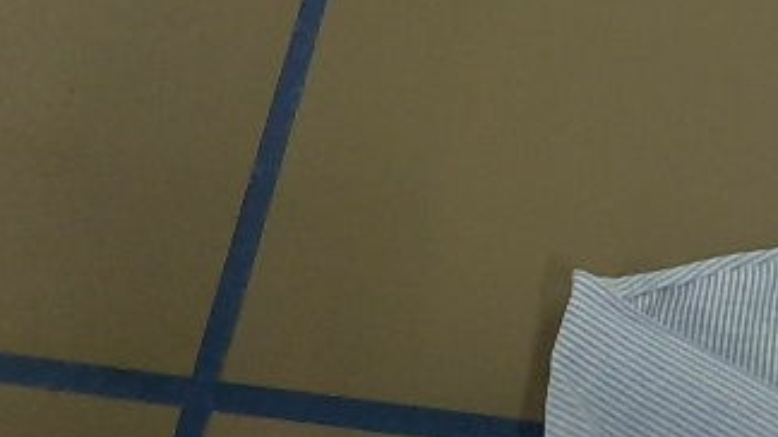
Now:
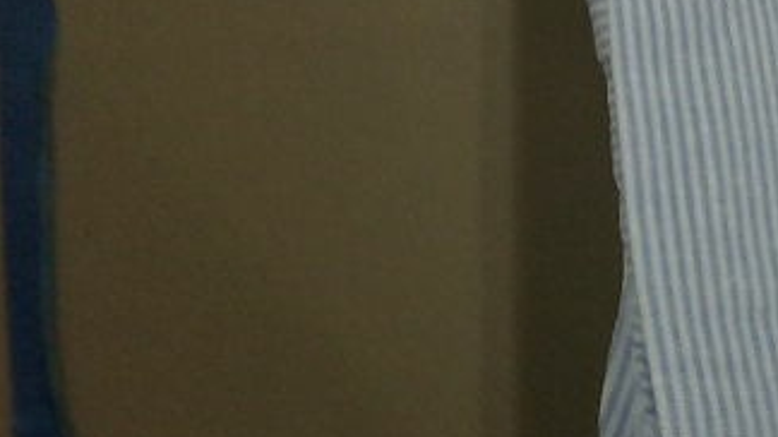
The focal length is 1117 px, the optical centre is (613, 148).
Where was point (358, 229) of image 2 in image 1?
out of view
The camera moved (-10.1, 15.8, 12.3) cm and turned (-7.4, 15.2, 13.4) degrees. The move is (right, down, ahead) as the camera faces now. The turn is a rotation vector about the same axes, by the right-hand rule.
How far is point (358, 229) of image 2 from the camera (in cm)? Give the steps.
Match in image 1: out of view, so can't triangulate
Estimated depth ≈ 19.0 cm
